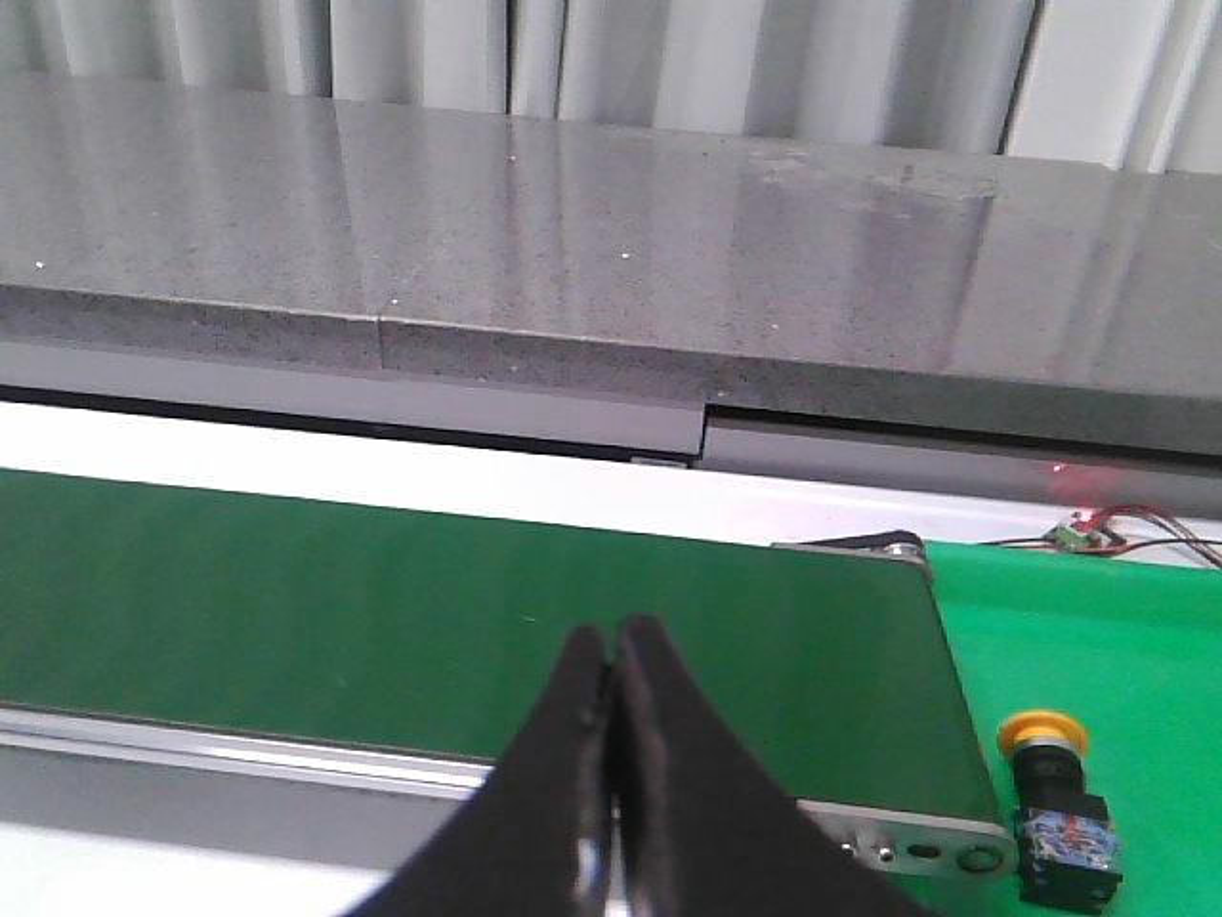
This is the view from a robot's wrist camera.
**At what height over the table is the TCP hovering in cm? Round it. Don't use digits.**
twenty-seven centimetres

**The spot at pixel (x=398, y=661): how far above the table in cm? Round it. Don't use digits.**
seven centimetres

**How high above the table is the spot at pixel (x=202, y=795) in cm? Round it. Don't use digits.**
zero centimetres

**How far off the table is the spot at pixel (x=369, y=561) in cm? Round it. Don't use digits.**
seven centimetres

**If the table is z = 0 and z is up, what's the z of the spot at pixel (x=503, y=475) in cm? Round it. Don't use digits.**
zero centimetres

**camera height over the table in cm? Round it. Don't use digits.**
thirty-six centimetres

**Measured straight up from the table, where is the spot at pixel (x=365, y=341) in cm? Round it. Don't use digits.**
eight centimetres

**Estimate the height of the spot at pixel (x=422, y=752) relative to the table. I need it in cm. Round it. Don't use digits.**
seven centimetres

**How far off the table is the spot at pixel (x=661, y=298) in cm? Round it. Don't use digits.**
nine centimetres

